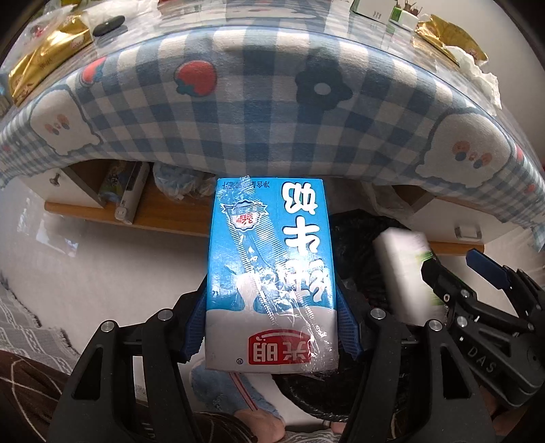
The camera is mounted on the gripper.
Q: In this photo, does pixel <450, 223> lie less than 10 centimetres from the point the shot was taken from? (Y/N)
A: N.
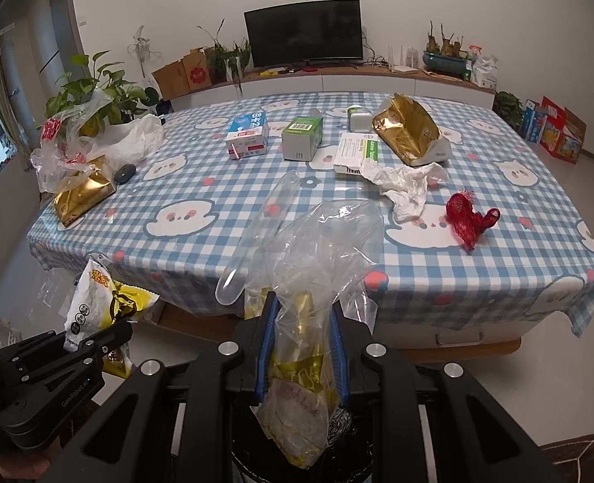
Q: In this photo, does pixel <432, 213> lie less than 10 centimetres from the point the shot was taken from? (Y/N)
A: N.
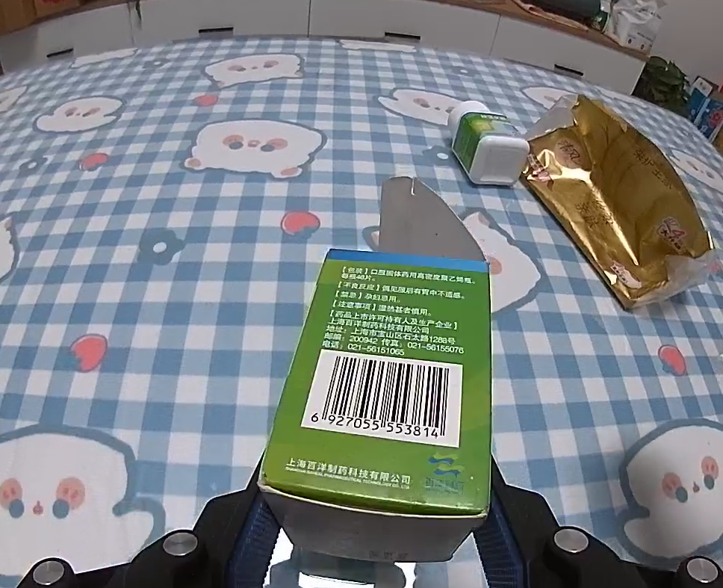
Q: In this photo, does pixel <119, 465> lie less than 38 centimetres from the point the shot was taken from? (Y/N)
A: Y.
